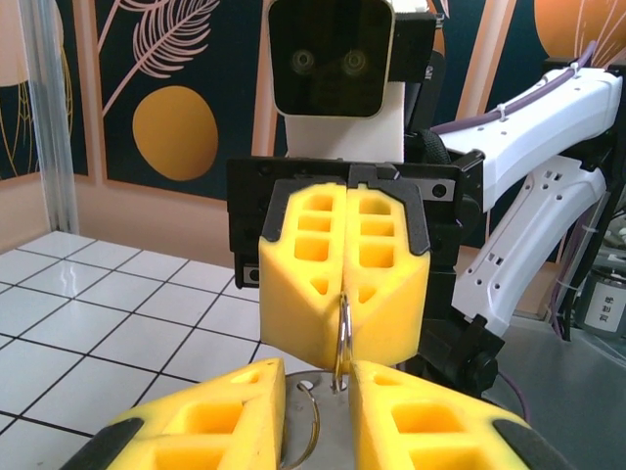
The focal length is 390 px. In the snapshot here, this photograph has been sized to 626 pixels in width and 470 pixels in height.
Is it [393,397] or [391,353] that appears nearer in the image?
[393,397]

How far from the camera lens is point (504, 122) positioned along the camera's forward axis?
32.3 cm

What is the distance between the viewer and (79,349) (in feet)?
1.623

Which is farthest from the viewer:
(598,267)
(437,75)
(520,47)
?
(598,267)

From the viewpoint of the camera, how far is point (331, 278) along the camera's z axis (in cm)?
10.3

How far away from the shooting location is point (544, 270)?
0.697 metres

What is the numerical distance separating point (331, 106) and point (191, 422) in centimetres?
11.9

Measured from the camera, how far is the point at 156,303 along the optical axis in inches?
23.97

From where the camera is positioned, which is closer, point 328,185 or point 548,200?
point 328,185

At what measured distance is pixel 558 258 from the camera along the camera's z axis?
68.5 centimetres

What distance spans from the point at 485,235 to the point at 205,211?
54.0 centimetres

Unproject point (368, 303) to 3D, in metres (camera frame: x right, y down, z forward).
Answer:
(0.014, 0.017, 0.098)

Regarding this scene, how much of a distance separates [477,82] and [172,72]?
53.1cm

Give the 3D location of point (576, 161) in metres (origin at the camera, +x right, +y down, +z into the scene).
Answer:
(0.261, -0.075, 0.377)

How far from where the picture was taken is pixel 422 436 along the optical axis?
6.0 cm

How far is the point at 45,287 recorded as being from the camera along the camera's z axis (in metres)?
0.606

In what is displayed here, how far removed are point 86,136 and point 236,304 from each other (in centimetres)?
47.6

